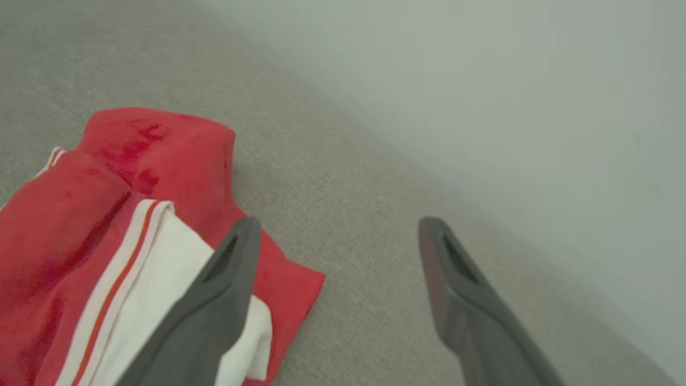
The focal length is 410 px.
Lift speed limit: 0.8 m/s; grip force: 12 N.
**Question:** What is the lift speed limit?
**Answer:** The lift speed limit is 0.8 m/s.

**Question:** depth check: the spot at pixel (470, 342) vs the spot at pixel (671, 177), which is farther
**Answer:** the spot at pixel (671, 177)

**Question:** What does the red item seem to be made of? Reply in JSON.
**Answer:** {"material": "fabric"}

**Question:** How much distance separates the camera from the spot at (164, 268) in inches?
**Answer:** 7.0 inches

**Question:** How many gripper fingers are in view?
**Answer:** Two fingers

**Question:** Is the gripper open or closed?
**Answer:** It's open

